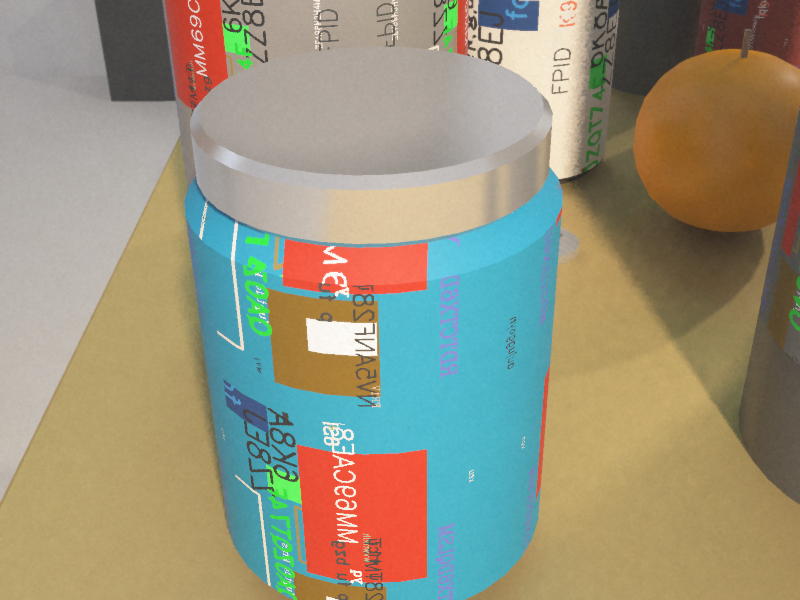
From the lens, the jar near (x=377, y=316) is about 19.9cm away.
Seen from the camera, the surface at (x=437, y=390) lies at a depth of 21.0cm.
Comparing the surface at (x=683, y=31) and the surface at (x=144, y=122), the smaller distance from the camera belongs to the surface at (x=683, y=31).
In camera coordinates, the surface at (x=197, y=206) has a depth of 21.8cm.
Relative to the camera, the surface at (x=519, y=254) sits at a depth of 20.5cm.
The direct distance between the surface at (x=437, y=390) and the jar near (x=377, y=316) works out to 2.2cm.
